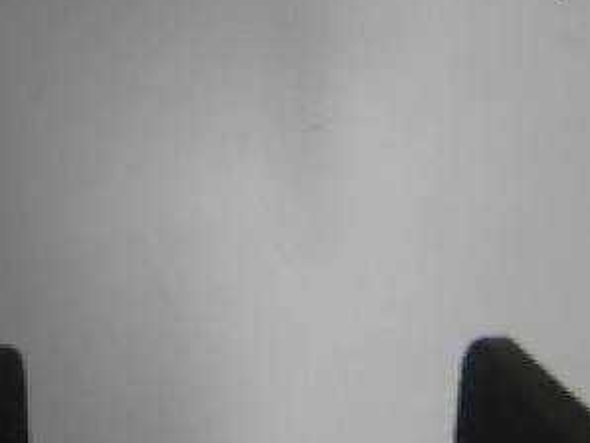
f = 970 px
More than 25 in between the camera and the spot at (212, 412)? Write 1 for yes and 0 for no. 0
The spot at (375, 111) — depth? 9.6 in.
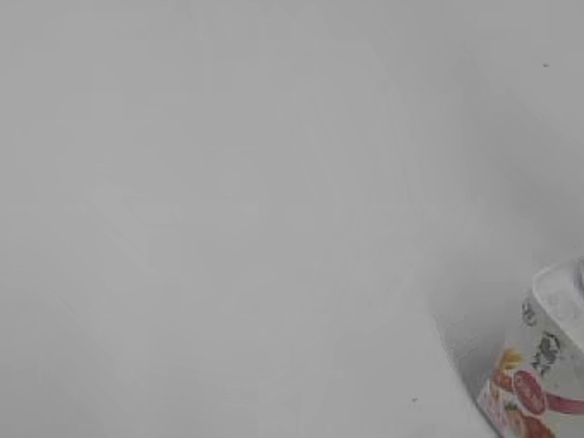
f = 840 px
More than 10 in between the camera and the spot at (303, 131)? Write 1 for yes and 0 for no. 1
The spot at (505, 186) — depth? 19.7 in.
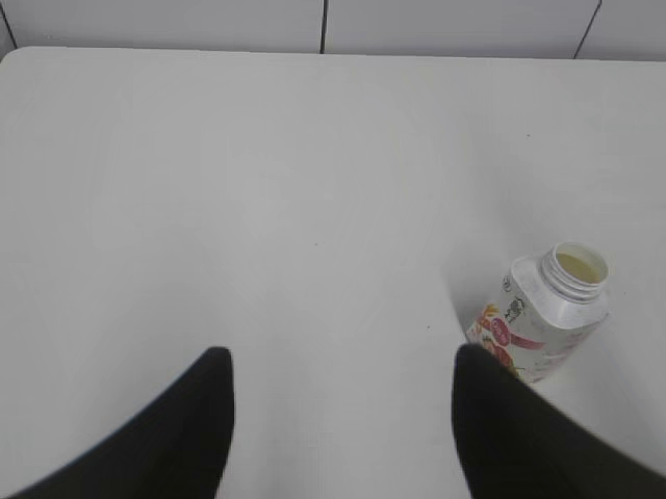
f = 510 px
More than 50 in between the camera and the spot at (318, 43)? Write 1 for yes and 0 for no. 0
The spot at (100, 40) — depth? 25.8 in.
